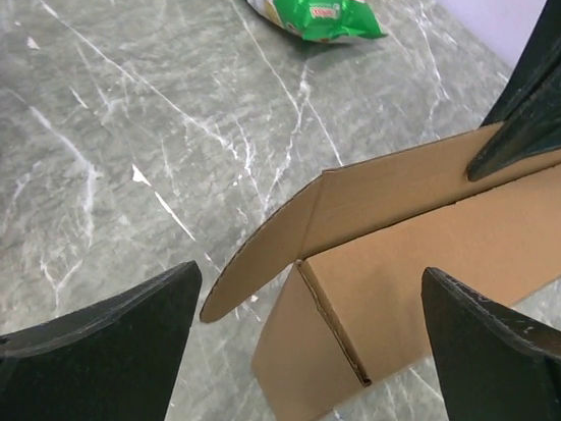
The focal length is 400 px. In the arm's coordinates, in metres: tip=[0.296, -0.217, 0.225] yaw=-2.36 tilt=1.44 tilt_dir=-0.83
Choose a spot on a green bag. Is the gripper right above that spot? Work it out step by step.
Green bag: at (318, 10)
Spot straight below the gripper: (246, 379)
Offset right in the picture ≈ 0.026 m
Offset up in the picture ≈ 0.373 m
Picture right, in the arm's axes = (cos(yaw), sin(yaw)) = (cos(-2.36), sin(-2.36)) = (-0.710, -0.704)
Picture up, in the arm's axes = (-sin(yaw), cos(yaw)) = (0.704, -0.710)
Move = offset right * picture right + offset up * picture up = 0.026 * (-0.710, -0.704) + 0.373 * (0.704, -0.710) = (0.244, -0.283) m
New position = tip + move = (0.296, -0.217) + (0.244, -0.283) = (0.540, -0.500) m
Distance to move = sqrt(0.244^2 + (-0.283)^2) = 0.374 m
Lined up (within 0.02 m)? 0.374 >= 0.02, so no
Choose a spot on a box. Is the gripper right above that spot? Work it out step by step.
Box: at (360, 232)
Spot straight below the gripper: (246, 379)
Offset right in the picture ≈ 0.028 m
Offset up in the picture ≈ 0.033 m
Picture right, in the arm's axes = (cos(yaw), sin(yaw)) = (cos(-2.36), sin(-2.36)) = (-0.710, -0.704)
Picture up, in the arm's axes = (-sin(yaw), cos(yaw)) = (0.704, -0.710)
Move = offset right * picture right + offset up * picture up = 0.028 * (-0.710, -0.704) + 0.033 * (0.704, -0.710) = (0.003, -0.043) m
New position = tip + move = (0.296, -0.217) + (0.003, -0.043) = (0.299, -0.260) m
Distance to move = sqrt(0.003^2 + (-0.043)^2) = 0.043 m
Lined up (within 0.02 m)? 0.043 >= 0.02, so no
